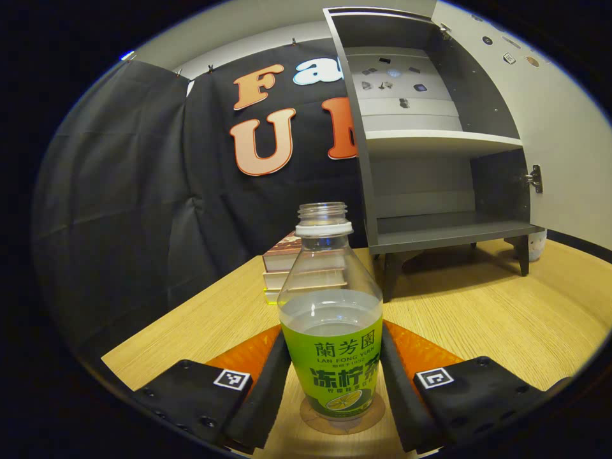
Say the depth of the spot at <220, 287>. (Unit: inches) Roughly is fine. Just the number. 22
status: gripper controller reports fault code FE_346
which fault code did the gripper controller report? The gripper controller reported fault code FE_346.
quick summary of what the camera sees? A gripper is around an uncapped plastic drink bottle on a wooden surface, with books, an open grey cabinet and a dark curtain with big letters behind it.
Compute the depth of the grey cabinet at <437, 222> in camera coordinates. (Unit: inches) Roughly is fine. Just the number. 15
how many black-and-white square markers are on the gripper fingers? Two markers.
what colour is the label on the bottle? The label is green.
Checking: how far is the spot at <321, 266> from my camera right now in inches? Roughly is fine. Just the number. 4
